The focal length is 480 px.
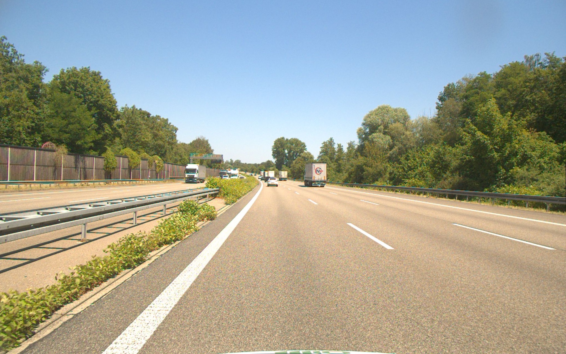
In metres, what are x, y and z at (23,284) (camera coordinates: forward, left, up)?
(6.60, 3.67, -1.45)

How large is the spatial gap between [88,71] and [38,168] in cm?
2737

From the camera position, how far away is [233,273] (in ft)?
25.1

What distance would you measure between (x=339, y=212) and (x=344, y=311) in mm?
15954

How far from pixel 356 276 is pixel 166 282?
9.45 feet

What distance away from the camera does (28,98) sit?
157 feet

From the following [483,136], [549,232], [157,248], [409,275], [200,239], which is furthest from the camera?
[483,136]

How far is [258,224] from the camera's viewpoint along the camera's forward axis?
15.7 meters

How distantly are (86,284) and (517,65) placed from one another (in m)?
73.0

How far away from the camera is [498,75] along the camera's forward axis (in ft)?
234

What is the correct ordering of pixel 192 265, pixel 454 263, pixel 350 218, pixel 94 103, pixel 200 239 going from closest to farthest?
pixel 192 265
pixel 454 263
pixel 200 239
pixel 350 218
pixel 94 103

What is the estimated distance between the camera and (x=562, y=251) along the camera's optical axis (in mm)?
10320

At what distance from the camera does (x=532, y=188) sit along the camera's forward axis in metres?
30.1

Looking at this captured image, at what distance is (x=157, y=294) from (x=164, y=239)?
14.4 feet

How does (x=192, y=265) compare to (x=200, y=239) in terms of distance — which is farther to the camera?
(x=200, y=239)

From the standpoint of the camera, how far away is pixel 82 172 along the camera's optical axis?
199 feet

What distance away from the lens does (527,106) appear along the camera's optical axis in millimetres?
67806

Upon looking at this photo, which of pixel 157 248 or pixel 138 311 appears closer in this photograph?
pixel 138 311

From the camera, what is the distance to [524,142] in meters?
36.7

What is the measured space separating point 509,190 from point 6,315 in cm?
3194

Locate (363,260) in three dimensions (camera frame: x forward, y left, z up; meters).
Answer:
(8.92, -1.42, -1.54)

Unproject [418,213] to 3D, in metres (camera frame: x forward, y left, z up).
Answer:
(20.96, -5.75, -1.66)

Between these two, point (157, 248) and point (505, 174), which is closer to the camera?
point (157, 248)
